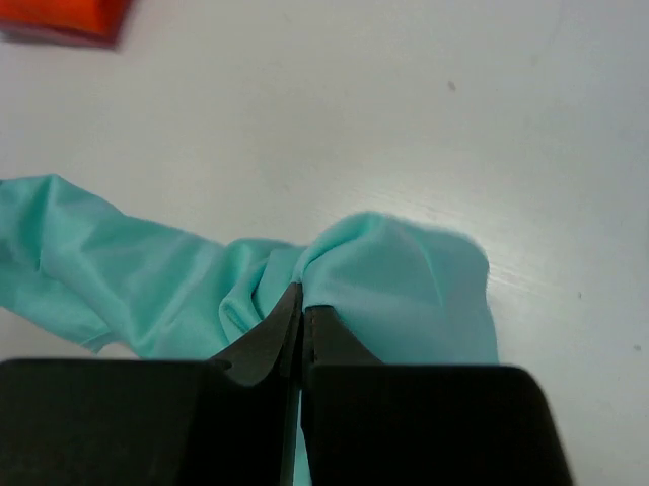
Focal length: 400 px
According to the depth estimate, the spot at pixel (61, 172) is 19.9 in from the camera.
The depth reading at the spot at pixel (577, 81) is 13.2 in.
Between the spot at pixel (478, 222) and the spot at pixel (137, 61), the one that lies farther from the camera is the spot at pixel (137, 61).
